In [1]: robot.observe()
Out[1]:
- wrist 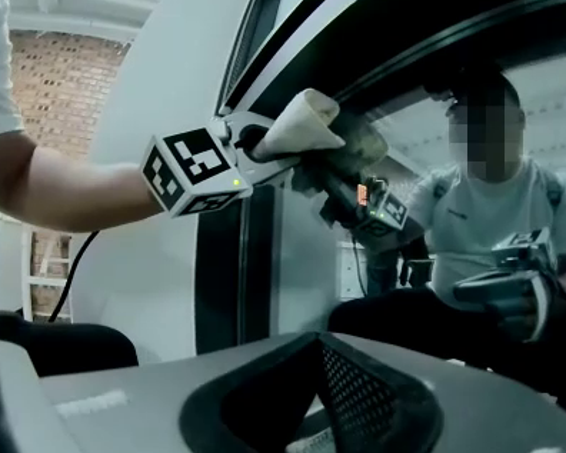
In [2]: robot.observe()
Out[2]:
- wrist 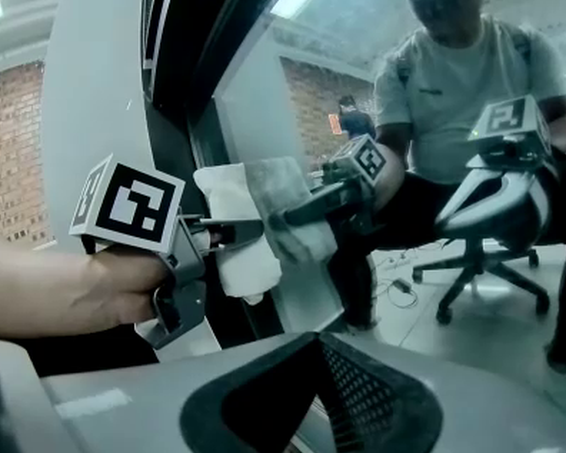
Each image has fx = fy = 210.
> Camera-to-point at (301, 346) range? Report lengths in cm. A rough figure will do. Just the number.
7
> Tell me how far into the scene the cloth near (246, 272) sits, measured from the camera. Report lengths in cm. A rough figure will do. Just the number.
26
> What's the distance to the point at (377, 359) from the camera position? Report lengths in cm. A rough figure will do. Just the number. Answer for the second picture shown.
6
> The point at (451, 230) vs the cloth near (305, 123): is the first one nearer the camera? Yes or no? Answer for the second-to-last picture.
No.
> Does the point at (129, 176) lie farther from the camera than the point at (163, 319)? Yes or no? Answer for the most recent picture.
No.
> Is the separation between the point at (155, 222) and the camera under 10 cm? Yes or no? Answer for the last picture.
No.
